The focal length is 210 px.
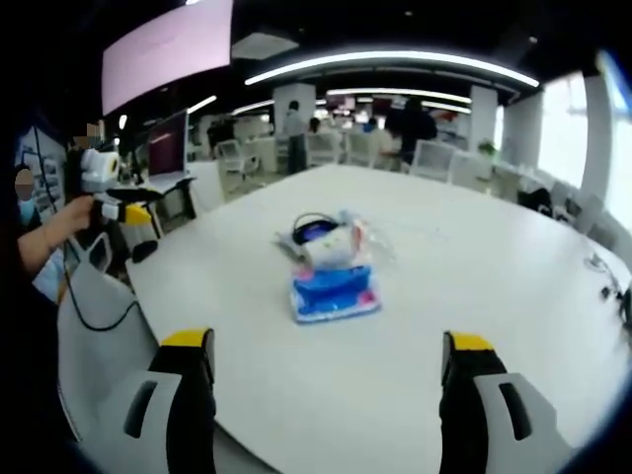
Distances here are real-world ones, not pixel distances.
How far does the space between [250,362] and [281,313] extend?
0.10 meters

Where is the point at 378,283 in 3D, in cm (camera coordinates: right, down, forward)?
(9.3, 7.5, 35.6)

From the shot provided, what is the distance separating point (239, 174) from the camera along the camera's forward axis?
309.4 cm

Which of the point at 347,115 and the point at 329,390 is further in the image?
the point at 347,115

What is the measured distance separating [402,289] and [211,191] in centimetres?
212.7

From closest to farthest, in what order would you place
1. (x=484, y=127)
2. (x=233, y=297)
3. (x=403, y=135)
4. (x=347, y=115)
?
1. (x=233, y=297)
2. (x=403, y=135)
3. (x=347, y=115)
4. (x=484, y=127)

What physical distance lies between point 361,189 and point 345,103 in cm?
312.8

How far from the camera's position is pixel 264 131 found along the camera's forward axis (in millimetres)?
5031

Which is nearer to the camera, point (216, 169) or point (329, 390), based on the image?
point (329, 390)

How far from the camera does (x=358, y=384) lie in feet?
0.68

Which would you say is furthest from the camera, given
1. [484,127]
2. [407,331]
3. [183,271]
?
[484,127]

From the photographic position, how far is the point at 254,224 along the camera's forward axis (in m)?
0.57

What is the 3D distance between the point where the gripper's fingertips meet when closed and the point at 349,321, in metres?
0.18

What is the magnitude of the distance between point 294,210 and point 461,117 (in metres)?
5.81

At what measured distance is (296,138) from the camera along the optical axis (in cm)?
321.6

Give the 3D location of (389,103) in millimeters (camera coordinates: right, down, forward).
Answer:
(1032, -2238, 2740)

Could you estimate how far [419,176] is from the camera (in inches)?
79.61

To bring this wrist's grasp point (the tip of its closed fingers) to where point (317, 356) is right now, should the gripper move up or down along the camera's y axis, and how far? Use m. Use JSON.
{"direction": "down", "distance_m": 0.094}

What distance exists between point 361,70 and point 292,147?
3255 mm

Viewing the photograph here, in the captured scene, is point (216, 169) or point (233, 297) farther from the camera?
point (216, 169)

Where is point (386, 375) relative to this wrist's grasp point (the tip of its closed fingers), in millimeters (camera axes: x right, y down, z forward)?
(64, 110, 85)

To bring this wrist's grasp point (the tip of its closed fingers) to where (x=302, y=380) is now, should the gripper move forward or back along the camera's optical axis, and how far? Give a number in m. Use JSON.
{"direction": "forward", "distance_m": 0.085}

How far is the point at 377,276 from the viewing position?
0.37 meters

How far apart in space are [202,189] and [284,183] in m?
1.41

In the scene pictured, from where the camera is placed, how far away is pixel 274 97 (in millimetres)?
4665

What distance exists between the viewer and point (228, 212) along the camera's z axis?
65.4 centimetres

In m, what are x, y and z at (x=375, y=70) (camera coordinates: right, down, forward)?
(1.286, -4.401, 3.943)
